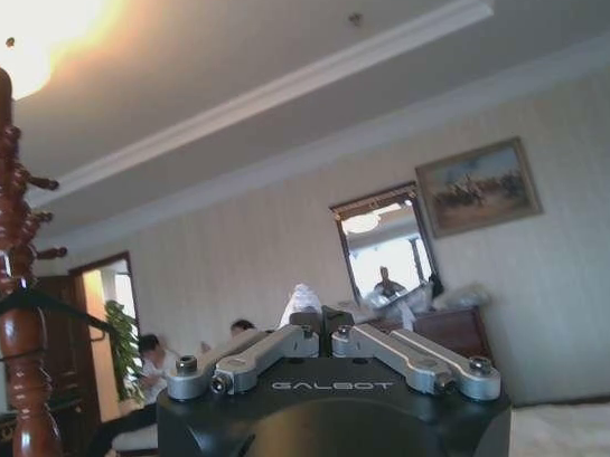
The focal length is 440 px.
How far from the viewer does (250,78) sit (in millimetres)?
2882

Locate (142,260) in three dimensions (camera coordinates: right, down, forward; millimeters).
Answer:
(-1748, 348, 4675)

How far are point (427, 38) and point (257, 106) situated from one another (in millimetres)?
1196

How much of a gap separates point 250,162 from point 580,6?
8.939 feet

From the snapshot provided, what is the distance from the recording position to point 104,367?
202.68 inches

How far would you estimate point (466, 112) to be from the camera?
11.582ft

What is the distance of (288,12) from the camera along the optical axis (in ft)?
7.617

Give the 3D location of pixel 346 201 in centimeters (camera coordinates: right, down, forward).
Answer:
(35.8, -23.7, 384.1)

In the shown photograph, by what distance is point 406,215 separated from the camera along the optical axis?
11.836 ft

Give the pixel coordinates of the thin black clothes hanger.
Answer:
(66, 308)

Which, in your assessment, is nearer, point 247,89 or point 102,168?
point 247,89

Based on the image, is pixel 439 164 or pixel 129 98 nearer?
pixel 129 98

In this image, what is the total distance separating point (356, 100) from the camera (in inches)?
129.48

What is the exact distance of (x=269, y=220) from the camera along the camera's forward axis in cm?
412.1

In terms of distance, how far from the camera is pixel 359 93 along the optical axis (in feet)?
10.418

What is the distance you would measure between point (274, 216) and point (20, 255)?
3.222m

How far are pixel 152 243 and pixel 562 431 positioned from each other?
4.135 m

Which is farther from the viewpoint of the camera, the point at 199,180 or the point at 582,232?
the point at 199,180
